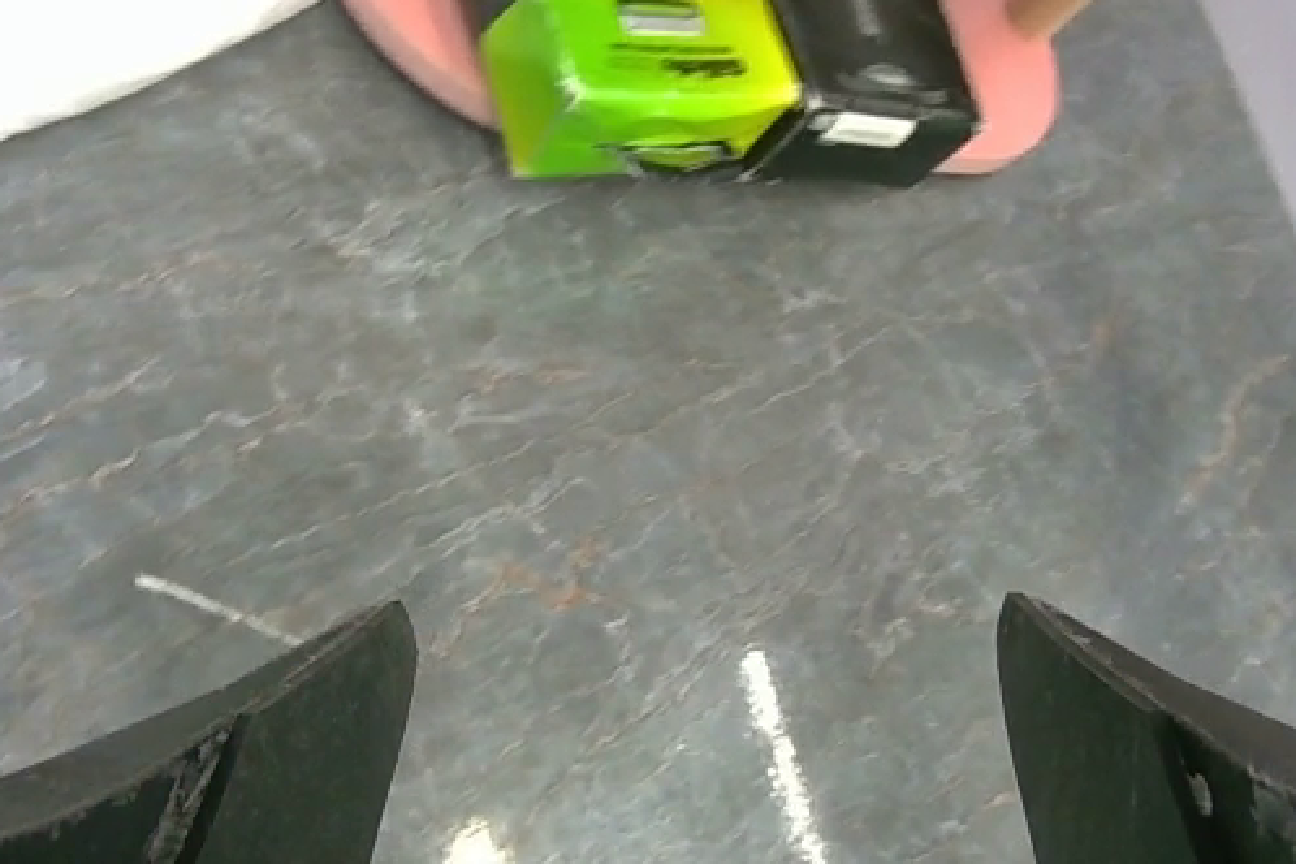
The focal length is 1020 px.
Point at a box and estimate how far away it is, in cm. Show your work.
Position in the image: (633, 53)
Edge pixels: (473, 24), (775, 14)
Apparent size = sqrt((775 - 473)^2 + (24 - 14)^2) = 302 px
Real size ≈ 11.2 cm
Distance = focal length * real size / apparent size = 1020 * 11.2 / 302 = 37.8 cm
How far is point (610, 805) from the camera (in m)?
0.350
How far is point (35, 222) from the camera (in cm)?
31.1
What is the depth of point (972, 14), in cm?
54.3
